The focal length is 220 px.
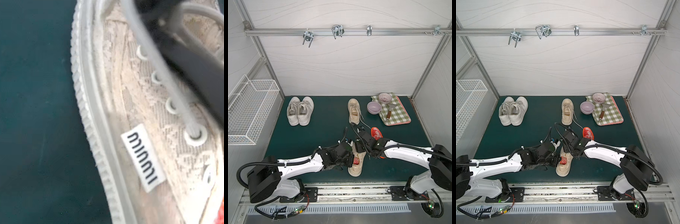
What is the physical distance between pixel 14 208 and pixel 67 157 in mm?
37

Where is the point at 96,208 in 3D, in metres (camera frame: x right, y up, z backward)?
(-0.009, -0.059, -0.145)

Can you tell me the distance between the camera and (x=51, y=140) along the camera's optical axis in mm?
148

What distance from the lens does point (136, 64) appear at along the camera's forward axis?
11.4 cm

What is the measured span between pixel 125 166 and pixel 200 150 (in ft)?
0.11

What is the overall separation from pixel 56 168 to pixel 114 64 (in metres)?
0.07

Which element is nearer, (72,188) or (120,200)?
(120,200)

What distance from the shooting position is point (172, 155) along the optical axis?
89 mm

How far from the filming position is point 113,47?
0.12 m

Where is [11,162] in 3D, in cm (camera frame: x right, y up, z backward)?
(-5.4, -2.8, -14.3)

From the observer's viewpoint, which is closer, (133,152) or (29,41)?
(133,152)

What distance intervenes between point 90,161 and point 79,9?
0.280 feet

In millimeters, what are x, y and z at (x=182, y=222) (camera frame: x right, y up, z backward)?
(26, -39, -74)

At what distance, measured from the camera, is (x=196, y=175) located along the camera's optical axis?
8.3 centimetres

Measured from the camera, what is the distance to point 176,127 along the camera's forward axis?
0.09 meters

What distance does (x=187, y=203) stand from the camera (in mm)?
78

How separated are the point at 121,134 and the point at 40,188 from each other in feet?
0.22

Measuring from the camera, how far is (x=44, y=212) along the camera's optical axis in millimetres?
141

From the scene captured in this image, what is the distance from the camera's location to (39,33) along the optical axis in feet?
0.52
